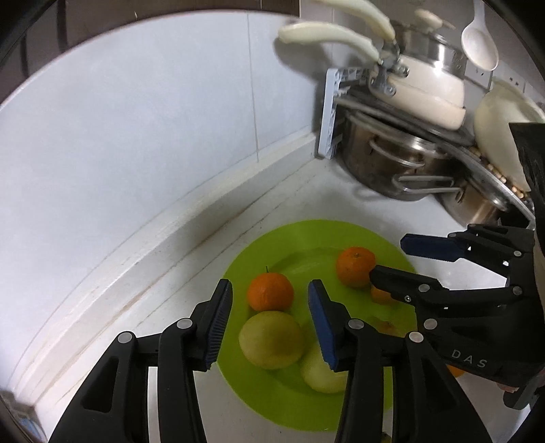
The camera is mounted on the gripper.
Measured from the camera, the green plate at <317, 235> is 235mm away.
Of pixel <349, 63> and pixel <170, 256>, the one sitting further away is pixel <349, 63>.
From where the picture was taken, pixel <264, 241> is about 227mm away.
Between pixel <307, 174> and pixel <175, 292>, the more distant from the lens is pixel <307, 174>.
